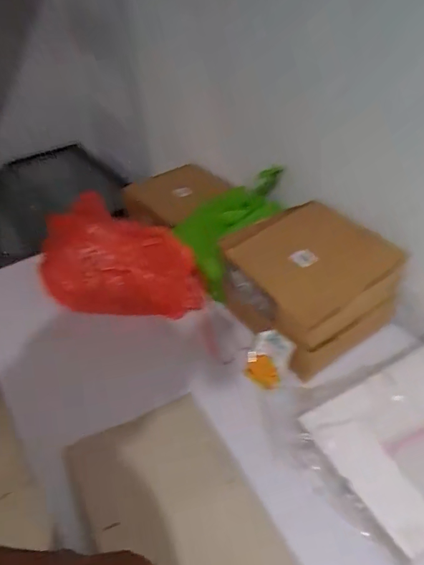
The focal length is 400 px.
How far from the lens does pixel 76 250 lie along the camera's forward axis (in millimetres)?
870

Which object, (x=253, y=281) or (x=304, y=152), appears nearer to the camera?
(x=253, y=281)

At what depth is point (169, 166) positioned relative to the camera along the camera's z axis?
1054mm

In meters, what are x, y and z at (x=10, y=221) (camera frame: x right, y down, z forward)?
(-0.453, -0.138, 0.899)

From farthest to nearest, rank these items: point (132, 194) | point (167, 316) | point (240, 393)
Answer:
point (132, 194) → point (167, 316) → point (240, 393)

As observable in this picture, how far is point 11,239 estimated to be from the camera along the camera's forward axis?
36.48 inches

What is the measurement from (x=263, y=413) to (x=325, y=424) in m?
0.106

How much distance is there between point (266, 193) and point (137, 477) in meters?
0.697

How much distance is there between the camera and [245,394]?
76.2 centimetres

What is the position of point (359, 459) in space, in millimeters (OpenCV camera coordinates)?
(238, 286, 645)

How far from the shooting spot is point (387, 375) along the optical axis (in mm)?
724

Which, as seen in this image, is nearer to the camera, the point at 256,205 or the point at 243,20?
the point at 243,20

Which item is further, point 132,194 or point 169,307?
point 132,194

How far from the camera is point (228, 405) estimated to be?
0.761m

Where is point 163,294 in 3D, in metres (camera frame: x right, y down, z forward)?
(-0.111, 0.027, 0.918)

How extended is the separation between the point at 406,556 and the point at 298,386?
30.4 centimetres

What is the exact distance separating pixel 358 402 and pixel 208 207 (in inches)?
22.67

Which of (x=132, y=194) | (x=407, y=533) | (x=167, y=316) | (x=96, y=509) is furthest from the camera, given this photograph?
(x=132, y=194)

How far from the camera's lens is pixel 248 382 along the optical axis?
2.561 feet

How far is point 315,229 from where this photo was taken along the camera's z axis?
2.683 feet

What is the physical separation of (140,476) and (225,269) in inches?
17.47

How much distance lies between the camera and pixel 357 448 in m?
0.655

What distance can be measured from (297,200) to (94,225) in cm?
50.9
